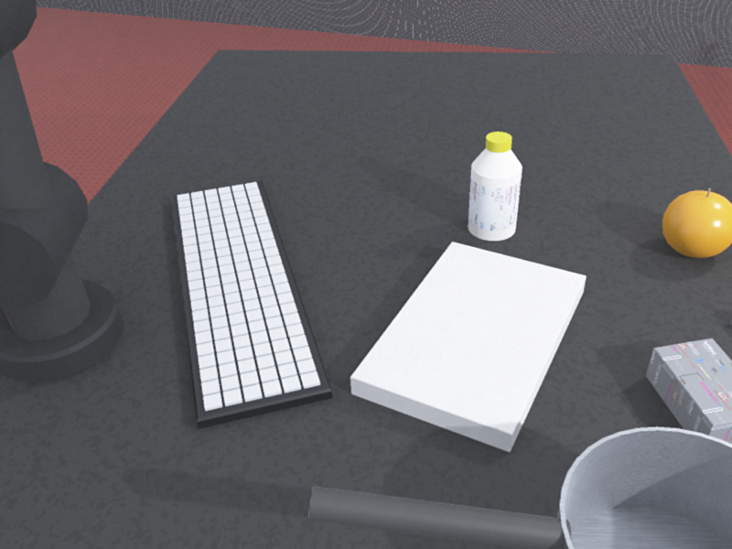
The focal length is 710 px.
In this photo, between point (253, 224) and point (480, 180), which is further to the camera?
point (253, 224)

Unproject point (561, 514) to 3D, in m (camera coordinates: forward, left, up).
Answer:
(0.475, -0.131, -0.161)

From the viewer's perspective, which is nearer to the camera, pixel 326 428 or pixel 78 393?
pixel 326 428

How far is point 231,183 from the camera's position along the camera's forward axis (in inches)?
41.20

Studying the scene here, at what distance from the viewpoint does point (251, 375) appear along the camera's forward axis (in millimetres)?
701

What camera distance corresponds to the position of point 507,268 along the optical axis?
2.668 feet

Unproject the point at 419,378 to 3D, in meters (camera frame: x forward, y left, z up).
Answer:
(0.679, -0.051, -0.099)

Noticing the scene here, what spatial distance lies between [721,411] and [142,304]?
0.611m

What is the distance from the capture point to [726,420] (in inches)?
23.84

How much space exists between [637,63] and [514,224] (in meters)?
0.657

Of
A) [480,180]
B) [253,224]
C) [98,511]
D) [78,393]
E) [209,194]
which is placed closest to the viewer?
[98,511]

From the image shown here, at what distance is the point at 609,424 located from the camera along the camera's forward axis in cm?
65.7

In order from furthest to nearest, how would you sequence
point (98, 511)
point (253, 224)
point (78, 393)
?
point (253, 224), point (78, 393), point (98, 511)

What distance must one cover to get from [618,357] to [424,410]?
0.219 meters

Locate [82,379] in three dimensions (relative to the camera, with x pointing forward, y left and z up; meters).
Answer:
(0.730, 0.291, -0.108)

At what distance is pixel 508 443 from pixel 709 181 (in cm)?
58.6

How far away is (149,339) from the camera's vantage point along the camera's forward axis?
2.547 feet

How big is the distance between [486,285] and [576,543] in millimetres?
307

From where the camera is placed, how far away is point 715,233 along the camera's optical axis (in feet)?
2.654

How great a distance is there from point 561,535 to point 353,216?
0.574 metres

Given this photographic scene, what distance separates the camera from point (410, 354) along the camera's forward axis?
70.6 centimetres

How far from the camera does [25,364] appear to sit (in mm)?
710
